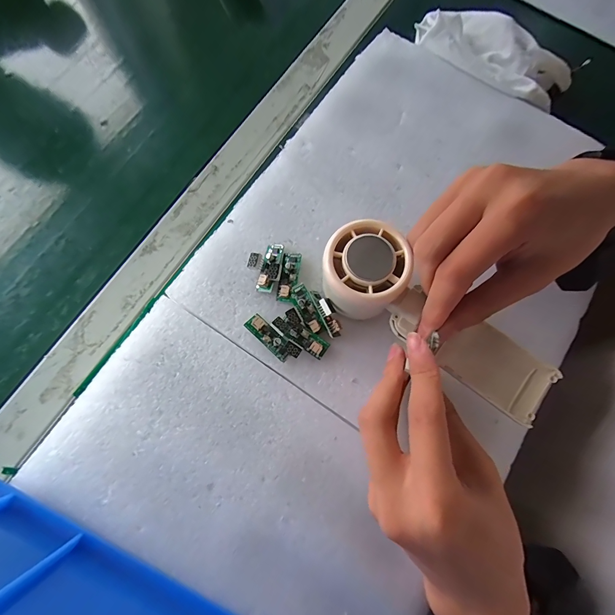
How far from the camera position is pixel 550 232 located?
174 mm

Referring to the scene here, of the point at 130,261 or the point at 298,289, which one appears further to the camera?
the point at 130,261

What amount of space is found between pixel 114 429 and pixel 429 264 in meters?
0.230

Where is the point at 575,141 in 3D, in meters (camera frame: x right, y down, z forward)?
(0.248, -0.153, 0.311)

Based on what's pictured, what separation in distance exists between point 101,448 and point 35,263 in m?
0.180

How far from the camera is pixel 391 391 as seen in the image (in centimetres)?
19.1

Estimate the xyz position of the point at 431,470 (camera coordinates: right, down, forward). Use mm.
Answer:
(60, 79, 162)

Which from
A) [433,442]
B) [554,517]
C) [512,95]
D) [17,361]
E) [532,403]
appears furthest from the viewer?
[512,95]

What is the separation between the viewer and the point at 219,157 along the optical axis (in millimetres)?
317

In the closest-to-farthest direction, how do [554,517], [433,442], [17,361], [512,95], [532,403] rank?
[433,442] → [532,403] → [554,517] → [17,361] → [512,95]

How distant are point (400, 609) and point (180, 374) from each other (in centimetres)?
21.5

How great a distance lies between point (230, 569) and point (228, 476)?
0.055 meters

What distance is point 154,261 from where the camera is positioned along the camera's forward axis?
29.1 centimetres

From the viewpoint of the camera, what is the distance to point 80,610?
0.570ft

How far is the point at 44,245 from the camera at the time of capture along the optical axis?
0.978 feet

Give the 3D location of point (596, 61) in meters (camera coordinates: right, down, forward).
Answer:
(0.304, -0.259, 0.355)

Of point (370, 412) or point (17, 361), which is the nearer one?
point (370, 412)

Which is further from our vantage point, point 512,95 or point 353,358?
point 512,95

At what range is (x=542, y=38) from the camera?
405 millimetres

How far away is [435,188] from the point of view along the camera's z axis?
11.23 inches

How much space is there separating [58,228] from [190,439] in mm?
227

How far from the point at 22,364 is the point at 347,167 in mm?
313

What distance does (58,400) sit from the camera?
26.2 cm
